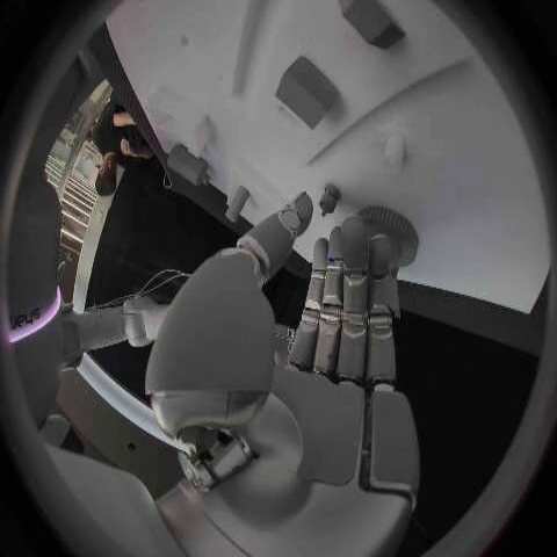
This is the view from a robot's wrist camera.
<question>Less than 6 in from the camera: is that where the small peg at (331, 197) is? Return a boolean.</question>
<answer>true</answer>
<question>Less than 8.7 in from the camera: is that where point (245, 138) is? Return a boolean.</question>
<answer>true</answer>
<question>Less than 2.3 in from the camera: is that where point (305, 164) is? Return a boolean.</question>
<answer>false</answer>
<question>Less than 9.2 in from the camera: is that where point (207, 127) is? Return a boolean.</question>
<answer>true</answer>
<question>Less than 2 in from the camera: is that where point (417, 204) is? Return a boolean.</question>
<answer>false</answer>
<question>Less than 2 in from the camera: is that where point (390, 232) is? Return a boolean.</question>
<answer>false</answer>
